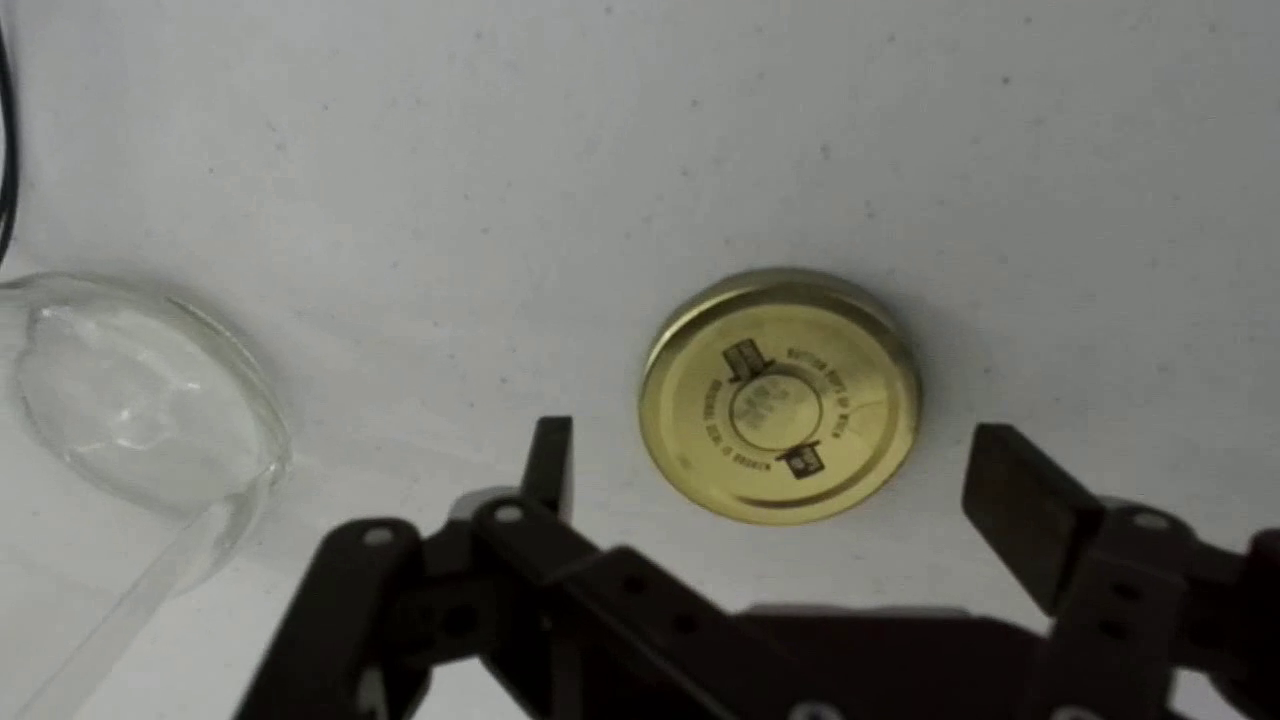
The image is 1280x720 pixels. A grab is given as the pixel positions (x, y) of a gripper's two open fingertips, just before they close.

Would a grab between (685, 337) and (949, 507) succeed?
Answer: No

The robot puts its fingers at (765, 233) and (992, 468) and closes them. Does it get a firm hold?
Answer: No

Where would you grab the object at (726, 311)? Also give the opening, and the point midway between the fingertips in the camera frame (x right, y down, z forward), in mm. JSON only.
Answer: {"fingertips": [[602, 425], [964, 374]], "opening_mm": 90, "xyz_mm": [33, 10, 184]}

